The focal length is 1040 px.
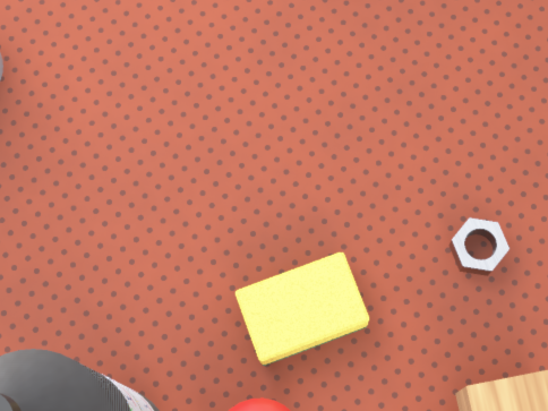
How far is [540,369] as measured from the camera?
2.577ft

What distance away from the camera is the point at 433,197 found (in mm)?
824

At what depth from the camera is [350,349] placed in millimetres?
796

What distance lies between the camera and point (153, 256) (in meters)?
0.822

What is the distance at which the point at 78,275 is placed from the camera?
2.691 ft

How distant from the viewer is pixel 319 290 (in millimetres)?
775

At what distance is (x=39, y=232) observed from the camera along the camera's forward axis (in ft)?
2.725

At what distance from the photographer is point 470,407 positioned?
0.724 meters

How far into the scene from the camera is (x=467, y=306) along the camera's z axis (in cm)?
80.1
